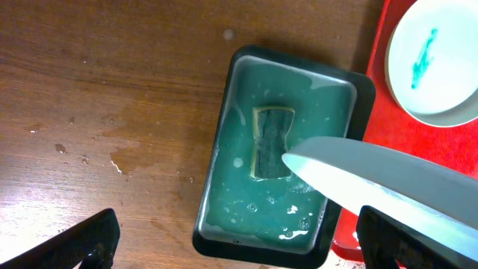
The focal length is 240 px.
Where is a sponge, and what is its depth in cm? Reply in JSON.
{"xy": [272, 142], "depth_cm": 31.9}
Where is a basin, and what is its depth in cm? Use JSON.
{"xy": [223, 134], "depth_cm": 32.8}
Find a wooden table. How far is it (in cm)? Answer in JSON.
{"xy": [112, 161], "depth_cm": 32.3}
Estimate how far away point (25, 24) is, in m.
0.290
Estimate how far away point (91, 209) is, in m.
0.328
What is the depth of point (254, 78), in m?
0.319
